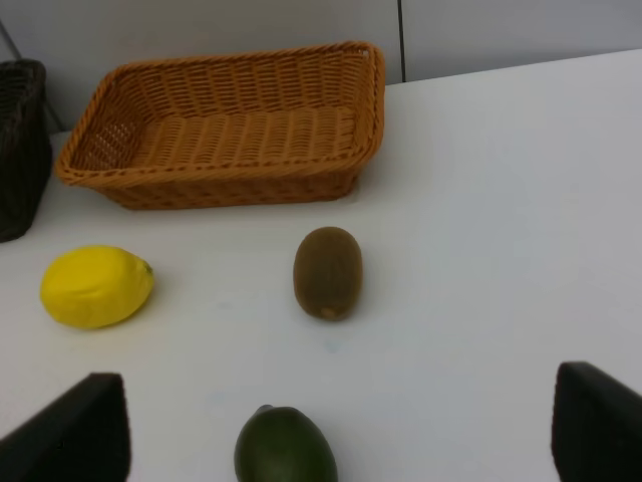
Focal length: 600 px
Measured from the camera, the farther of the kiwi at x=327, y=272 and the tan basket at x=231, y=126 is the tan basket.
The real-world distance between the green fruit at x=286, y=446 and the kiwi at x=327, y=272 is approximately 13.9cm.
The distance from the lemon at x=95, y=287 to the tan basket at x=231, y=126 is 27.2cm.
